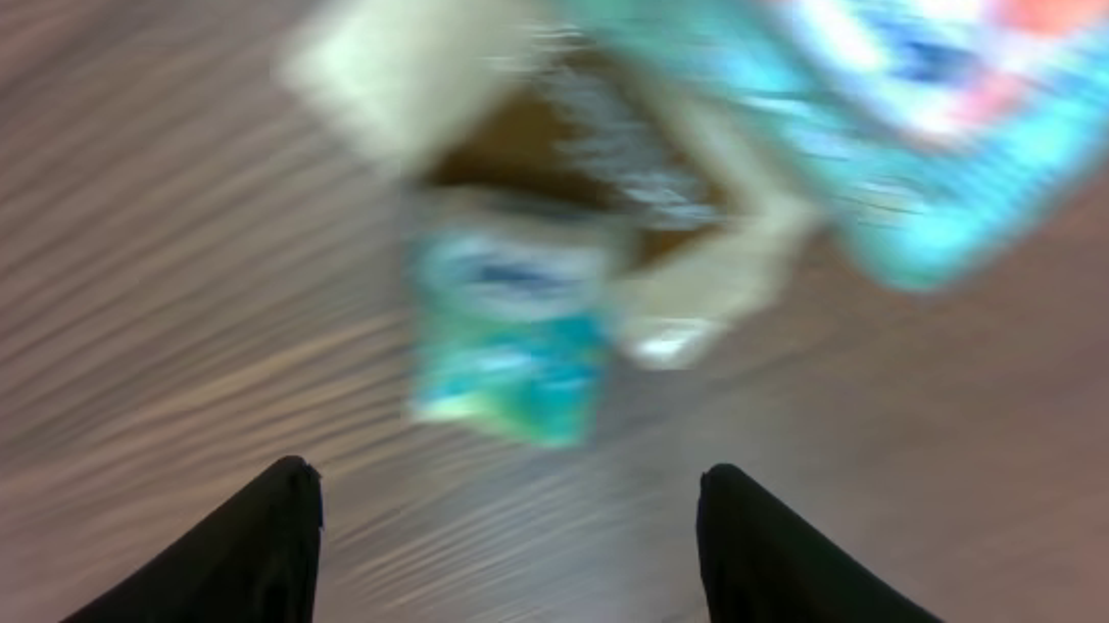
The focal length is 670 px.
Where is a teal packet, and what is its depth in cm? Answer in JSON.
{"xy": [519, 256], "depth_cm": 17.0}
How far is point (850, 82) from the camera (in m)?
0.12
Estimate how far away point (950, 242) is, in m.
0.14
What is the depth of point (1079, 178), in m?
0.21
